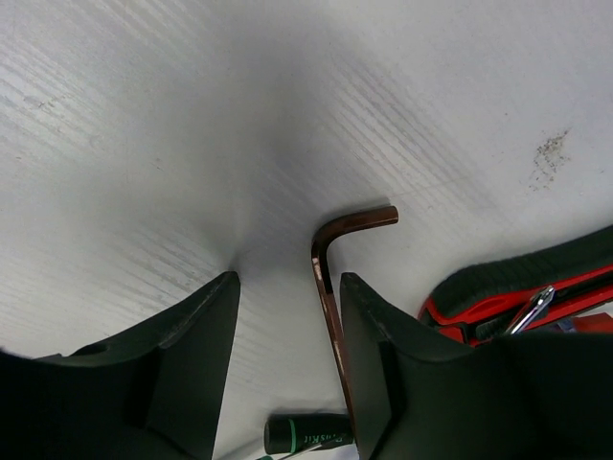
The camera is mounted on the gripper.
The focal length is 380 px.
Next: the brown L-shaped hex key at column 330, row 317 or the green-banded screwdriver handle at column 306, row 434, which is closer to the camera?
The brown L-shaped hex key
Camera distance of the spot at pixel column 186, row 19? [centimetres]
9.8 centimetres
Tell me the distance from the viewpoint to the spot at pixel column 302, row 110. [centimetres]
11.5 centimetres
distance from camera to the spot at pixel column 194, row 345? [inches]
3.6 inches
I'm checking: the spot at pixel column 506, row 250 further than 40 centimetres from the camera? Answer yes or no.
No
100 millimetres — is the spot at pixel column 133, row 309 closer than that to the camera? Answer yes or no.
No
